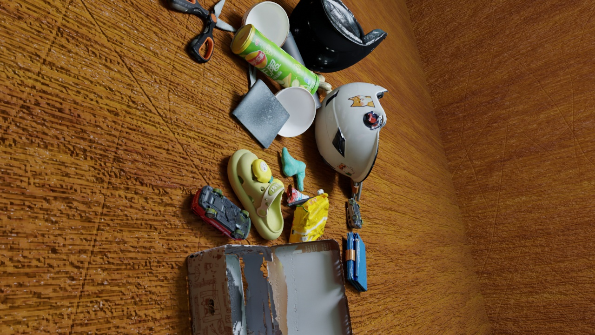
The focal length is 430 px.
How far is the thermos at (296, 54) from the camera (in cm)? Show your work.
Opposite edges: (286, 36), (317, 108)
True size parallel to the image plane ≈ 20.0 cm
Size in the image = √((317 - 286)² + (108 - 36)²) = 78 px
Depth = focal length × true size / size in the image = 430 × 20.0 / 78 = 110.3 cm
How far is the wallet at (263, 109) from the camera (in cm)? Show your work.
Opposite edges: (245, 94), (279, 131)
True size parallel to the image plane ≈ 10.5 cm
Size in the image = √((279 - 245)² + (131 - 94)²) = 50 px
Depth = focal length × true size / size in the image = 430 × 10.5 / 50 = 90.3 cm
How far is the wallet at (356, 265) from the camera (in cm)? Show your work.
Opposite edges: (356, 232), (358, 291)
True size parallel to the image plane ≈ 15.5 cm
Size in the image = √((358 - 356)² + (291 - 232)²) = 59 px
Depth = focal length × true size / size in the image = 430 × 15.5 / 59 = 113.0 cm
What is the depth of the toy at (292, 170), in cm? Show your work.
Opposite edges: (284, 147), (302, 191)
True size parallel to the image plane ≈ 11.0 cm
Size in the image = √((302 - 284)² + (191 - 147)²) = 48 px
Depth = focal length × true size / size in the image = 430 × 11.0 / 48 = 98.5 cm
